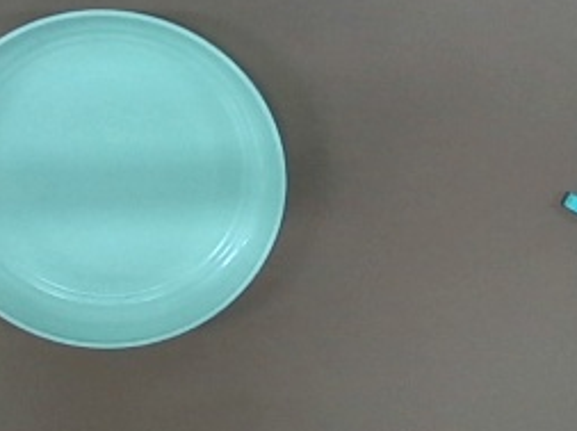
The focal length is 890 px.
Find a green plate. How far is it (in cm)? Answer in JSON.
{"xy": [106, 165], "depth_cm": 50.6}
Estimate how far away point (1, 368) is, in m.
0.544
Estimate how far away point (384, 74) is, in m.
0.500
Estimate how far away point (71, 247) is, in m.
0.519
